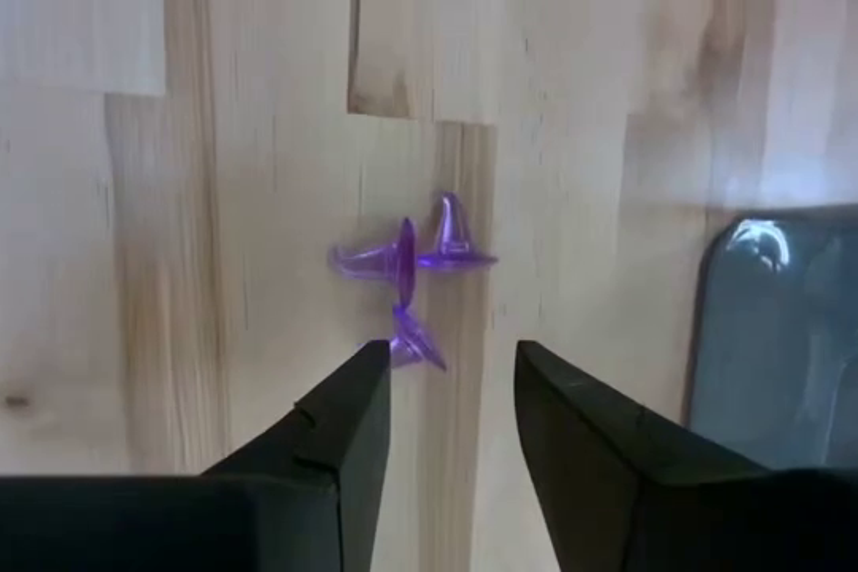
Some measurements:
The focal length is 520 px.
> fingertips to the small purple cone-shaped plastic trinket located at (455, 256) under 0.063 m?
Yep.
